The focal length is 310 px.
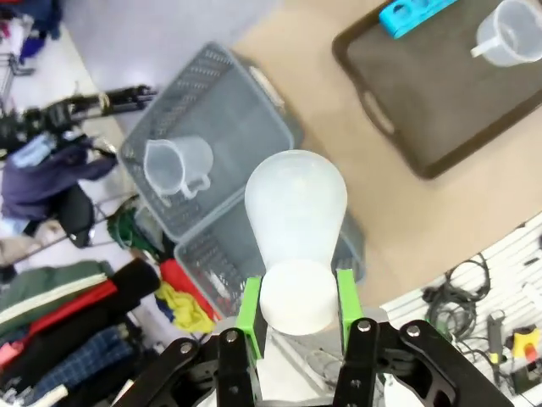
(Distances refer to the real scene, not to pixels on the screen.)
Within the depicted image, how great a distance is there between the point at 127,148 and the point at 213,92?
0.206 meters

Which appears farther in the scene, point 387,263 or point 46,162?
point 46,162

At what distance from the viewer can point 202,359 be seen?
3.86 inches

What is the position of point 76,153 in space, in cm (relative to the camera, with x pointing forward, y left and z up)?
(155.4, 116.7, 32.4)

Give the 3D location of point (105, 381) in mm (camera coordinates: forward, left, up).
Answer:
(1076, 747, -769)

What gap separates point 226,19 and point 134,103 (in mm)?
644

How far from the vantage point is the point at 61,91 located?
1904 millimetres

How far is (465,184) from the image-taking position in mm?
477

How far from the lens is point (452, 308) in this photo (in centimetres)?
65.9

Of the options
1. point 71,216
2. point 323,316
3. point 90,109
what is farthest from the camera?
point 71,216

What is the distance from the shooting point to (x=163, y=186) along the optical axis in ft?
1.833

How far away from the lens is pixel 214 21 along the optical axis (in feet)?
4.579

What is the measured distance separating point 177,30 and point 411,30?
1.484 metres

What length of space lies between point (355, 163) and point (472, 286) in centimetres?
46.8

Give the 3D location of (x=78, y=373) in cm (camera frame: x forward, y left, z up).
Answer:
(98.5, 82.5, -69.9)

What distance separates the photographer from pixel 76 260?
229.9 centimetres

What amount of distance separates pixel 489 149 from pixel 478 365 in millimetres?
658

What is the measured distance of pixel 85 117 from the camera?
1.032 m

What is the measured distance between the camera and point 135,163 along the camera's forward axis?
1.890 ft

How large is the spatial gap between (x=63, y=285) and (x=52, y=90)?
6.042 feet

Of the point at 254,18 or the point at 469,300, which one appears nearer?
the point at 469,300

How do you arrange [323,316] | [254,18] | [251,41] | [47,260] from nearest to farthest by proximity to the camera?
[323,316] → [251,41] → [254,18] → [47,260]

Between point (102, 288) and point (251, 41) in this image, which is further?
point (102, 288)
